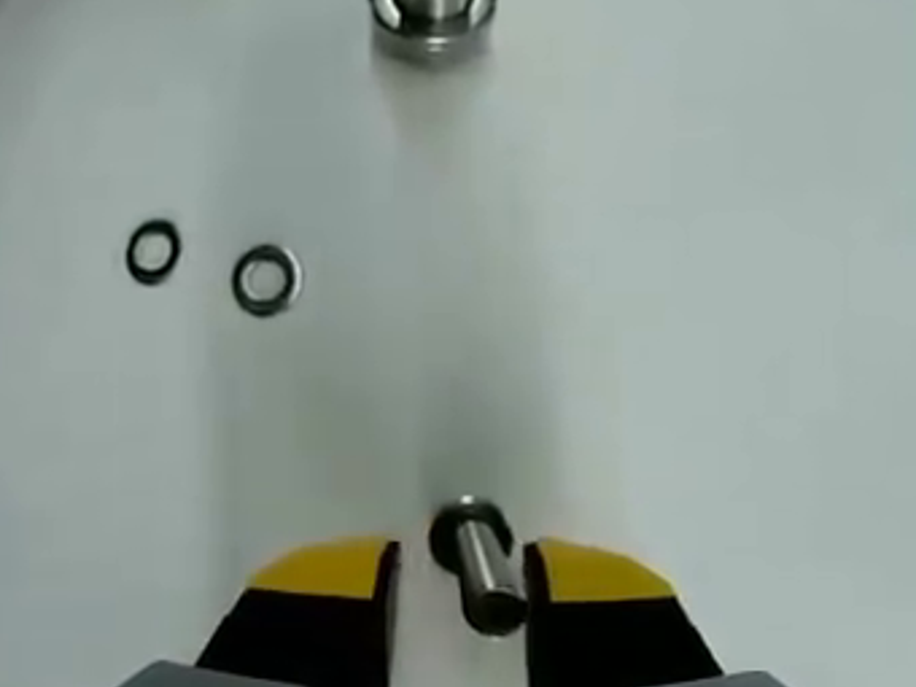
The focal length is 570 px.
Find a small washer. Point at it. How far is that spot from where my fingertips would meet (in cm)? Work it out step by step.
Where the fingertips would meet: at (453, 557), depth ~ 12.5 cm
Small washer: at (265, 262), depth ~ 14.9 cm
Forward = object depth - fingertip depth = 14.9 - 12.5 = 2.4 cm
Right of the fingertips ~ -5.0 cm
Down from the fingertips ~ -7.1 cm
Total distance = sqrt(forward**2 + right**2 + down**2) = sqrt(2.4**2 + (-5.0)**2 + (-7.1)**2) = 9.0 cm
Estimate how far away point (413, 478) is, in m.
0.14
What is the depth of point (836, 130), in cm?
16.0
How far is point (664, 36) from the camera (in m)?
0.17
